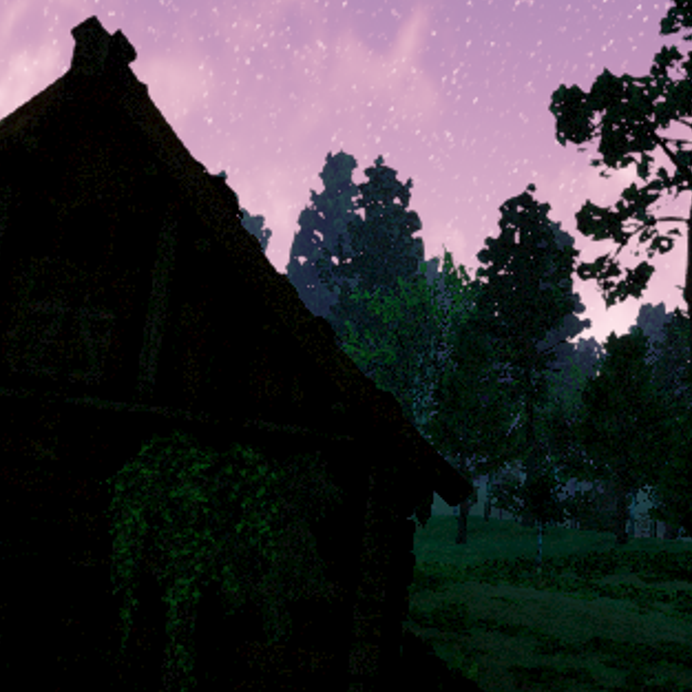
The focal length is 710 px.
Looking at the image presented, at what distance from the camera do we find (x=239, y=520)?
24.3 ft

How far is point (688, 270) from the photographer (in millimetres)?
33960

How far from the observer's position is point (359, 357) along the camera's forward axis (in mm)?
64668

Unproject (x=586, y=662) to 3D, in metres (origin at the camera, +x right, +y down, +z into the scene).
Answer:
(4.52, 6.05, 13.48)

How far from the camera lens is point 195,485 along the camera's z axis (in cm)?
743

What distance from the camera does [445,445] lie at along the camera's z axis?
149ft

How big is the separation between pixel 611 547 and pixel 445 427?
40.1 ft

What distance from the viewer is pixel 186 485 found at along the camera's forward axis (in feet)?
24.3

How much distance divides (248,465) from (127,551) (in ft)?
5.19

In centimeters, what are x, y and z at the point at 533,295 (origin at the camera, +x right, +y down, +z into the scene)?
(1223, -312, 4874)

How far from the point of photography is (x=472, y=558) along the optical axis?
127 feet

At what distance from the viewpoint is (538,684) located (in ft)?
36.0

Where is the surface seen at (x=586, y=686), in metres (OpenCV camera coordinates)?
(3.75, 5.40, 11.15)

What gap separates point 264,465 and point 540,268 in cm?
4900

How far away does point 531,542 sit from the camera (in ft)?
145
